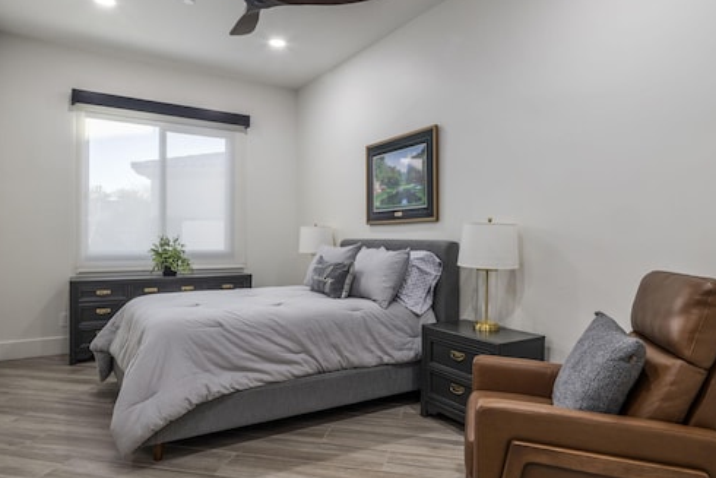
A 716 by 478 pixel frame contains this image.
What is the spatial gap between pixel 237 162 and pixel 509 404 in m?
4.59

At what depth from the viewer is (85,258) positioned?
4.76m

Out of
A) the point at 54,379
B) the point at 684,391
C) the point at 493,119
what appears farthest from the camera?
the point at 54,379

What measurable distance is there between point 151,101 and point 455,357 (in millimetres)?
4014

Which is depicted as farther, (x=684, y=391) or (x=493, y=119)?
(x=493, y=119)

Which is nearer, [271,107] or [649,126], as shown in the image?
[649,126]

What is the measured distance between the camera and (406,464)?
250 cm

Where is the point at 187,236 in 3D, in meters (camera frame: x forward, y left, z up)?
(5.30, 1.85, 0.04)

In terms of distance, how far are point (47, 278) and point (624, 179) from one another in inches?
190

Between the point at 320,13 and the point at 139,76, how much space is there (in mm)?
2278

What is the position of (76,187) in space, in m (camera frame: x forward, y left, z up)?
(4.70, 2.71, 0.50)

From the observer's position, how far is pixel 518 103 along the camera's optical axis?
10.2ft

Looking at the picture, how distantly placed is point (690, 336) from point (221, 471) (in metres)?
2.10

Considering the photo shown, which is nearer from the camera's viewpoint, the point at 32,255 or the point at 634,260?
the point at 634,260

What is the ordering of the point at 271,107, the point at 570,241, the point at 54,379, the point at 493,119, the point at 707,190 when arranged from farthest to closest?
1. the point at 271,107
2. the point at 54,379
3. the point at 493,119
4. the point at 570,241
5. the point at 707,190

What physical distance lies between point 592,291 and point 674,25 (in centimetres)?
138

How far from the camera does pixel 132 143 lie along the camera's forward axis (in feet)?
16.4

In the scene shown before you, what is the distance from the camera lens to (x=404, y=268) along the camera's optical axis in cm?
349

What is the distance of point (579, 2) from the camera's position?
8.95 ft

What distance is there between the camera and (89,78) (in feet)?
15.5

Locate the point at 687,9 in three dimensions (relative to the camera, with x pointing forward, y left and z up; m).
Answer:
(2.23, -1.54, 1.07)

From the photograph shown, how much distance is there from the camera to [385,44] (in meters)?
4.33

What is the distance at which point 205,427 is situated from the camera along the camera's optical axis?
2.64 m
